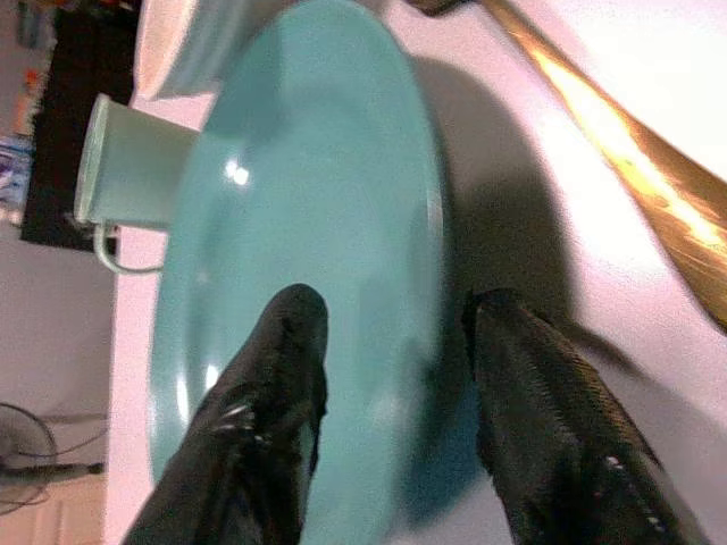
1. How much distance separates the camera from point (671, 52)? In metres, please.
0.092 metres
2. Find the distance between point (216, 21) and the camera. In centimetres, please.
18.9 centimetres
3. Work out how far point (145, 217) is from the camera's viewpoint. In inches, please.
10.4 inches
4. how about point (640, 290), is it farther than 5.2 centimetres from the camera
yes
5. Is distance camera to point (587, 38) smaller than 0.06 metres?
no
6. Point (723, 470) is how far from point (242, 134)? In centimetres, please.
21.6 centimetres
